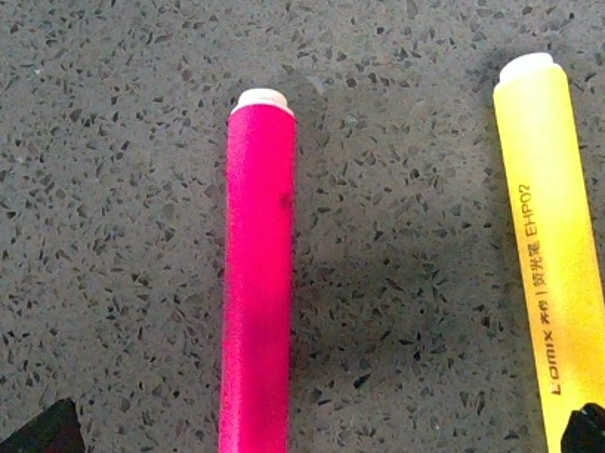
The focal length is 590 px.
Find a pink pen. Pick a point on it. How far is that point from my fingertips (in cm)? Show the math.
Where the fingertips would meet: at (311, 419), depth ≈ 10.0 cm
Pink pen: at (259, 168), depth ≈ 12.9 cm
Forward = object depth - fingertip depth = 12.9 - 10.0 = 2.9 cm
Right of the fingertips ≈ -0.9 cm
Down from the fingertips ≈ -4.8 cm
Straight-line distance = √(forward² + right² + down²) = √(2.9² + (-0.9)² + (-4.8)²) = 5.7 cm
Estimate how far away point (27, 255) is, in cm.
14.8
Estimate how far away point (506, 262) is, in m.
0.132
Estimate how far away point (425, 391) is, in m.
0.131
